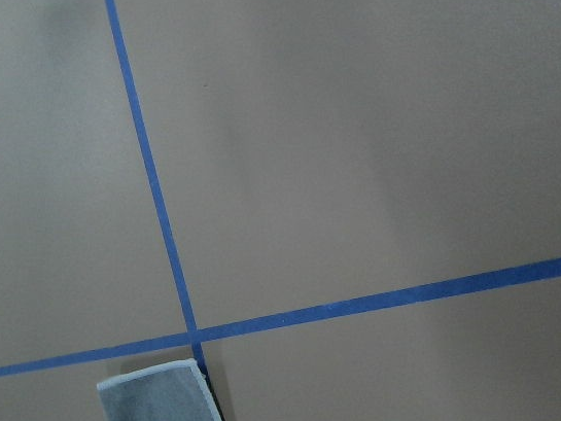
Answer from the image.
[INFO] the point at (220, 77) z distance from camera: 36.0 cm.
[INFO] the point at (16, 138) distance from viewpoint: 48.3 cm.
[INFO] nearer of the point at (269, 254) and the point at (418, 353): The point at (418, 353).
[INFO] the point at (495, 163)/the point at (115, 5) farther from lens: The point at (115, 5).
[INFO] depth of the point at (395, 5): 29.4 cm.
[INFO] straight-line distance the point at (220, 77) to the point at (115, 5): 13.2 cm.
